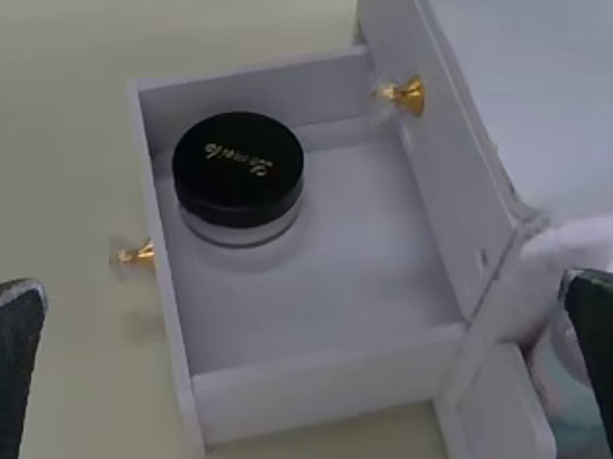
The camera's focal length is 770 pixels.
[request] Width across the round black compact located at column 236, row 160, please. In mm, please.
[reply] 49 mm wide.
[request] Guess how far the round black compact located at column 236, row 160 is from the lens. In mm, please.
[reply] It's 294 mm away.
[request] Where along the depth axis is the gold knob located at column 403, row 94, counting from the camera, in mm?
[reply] That's 256 mm.
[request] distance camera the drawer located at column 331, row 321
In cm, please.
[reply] About 29.1 cm from the camera.
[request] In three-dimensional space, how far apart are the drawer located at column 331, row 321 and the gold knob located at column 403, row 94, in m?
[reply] Roughly 0.089 m.
